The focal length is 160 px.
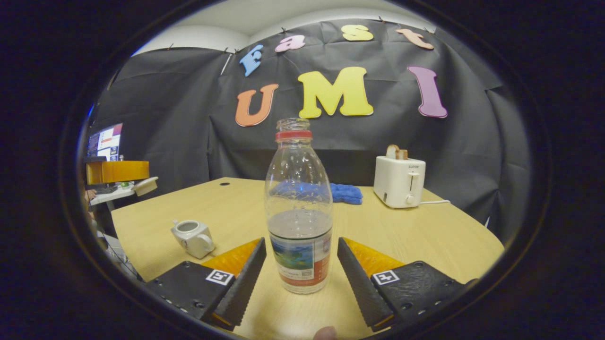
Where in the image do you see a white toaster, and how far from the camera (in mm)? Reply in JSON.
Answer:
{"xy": [399, 182], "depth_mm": 361}

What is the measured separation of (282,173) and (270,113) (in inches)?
29.75

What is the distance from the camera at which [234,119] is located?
0.855 metres

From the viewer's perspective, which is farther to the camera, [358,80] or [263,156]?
[263,156]

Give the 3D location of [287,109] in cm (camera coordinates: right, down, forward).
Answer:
(-8.0, -37.3, 71.4)

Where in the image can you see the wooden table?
(425,241)

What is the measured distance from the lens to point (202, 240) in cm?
17.7

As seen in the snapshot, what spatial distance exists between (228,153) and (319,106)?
65.3cm

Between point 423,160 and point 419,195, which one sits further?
point 423,160

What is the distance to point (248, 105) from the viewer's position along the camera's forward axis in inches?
31.90

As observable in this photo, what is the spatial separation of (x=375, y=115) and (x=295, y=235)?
2.041ft

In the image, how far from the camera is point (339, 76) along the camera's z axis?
57.8cm

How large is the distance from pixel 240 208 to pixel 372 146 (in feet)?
1.811

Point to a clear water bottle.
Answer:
[298,208]

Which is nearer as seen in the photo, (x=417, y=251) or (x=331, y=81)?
(x=417, y=251)

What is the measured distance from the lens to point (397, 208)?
37.7cm

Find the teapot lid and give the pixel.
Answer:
(145, 185)

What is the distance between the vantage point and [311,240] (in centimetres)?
11.0

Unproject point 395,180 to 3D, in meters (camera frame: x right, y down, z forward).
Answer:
(0.259, 0.022, 0.369)

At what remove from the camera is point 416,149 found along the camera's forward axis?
0.487 metres

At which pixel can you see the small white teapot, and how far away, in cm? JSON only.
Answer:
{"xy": [191, 239], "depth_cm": 16.2}

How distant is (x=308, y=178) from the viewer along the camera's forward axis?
0.370 feet
